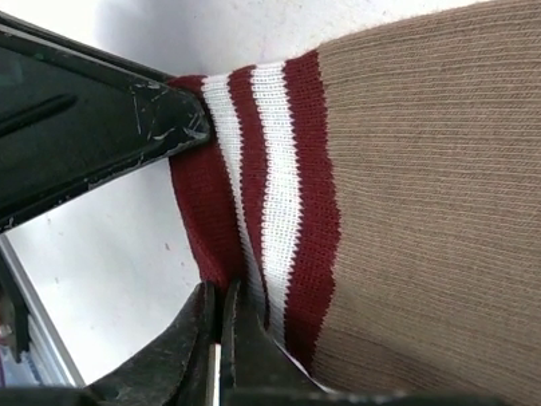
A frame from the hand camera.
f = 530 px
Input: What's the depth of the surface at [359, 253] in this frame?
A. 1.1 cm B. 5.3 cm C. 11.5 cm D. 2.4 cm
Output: C. 11.5 cm
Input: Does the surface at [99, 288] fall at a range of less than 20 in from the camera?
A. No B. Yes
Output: B. Yes
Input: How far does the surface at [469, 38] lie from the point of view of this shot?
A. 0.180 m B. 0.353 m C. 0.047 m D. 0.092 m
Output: D. 0.092 m
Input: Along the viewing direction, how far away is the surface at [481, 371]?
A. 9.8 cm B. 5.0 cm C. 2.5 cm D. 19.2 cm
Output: A. 9.8 cm
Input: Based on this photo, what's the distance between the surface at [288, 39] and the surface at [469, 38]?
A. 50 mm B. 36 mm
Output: A. 50 mm
